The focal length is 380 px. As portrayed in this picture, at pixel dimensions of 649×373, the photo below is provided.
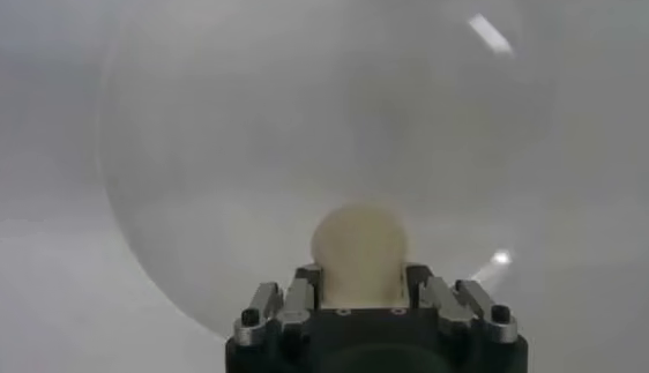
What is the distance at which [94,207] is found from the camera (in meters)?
0.252

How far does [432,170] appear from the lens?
0.270 meters

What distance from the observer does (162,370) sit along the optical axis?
0.267 metres

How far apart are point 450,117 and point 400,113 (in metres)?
0.037

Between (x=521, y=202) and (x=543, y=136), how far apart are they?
0.052 metres

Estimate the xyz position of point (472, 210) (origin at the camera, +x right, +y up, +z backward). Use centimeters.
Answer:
(11.0, -1.8, -27.5)

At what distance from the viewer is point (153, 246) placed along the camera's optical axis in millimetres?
255

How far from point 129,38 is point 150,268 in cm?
14.7

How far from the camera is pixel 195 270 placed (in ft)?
0.843

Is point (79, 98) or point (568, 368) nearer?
point (79, 98)

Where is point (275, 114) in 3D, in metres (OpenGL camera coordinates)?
(-0.032, 0.048, -0.255)

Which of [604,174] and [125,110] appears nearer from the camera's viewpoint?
[125,110]

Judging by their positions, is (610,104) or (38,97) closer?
(38,97)

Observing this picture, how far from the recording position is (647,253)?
0.314 metres

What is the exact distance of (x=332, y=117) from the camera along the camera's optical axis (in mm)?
259

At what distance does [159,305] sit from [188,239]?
5.0 centimetres

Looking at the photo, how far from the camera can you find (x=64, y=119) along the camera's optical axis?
0.244 m

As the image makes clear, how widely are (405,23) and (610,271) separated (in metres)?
0.270

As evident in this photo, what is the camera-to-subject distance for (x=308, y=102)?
256 millimetres

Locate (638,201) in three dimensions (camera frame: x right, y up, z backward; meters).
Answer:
(0.266, -0.013, -0.306)

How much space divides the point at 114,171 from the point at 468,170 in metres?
0.240
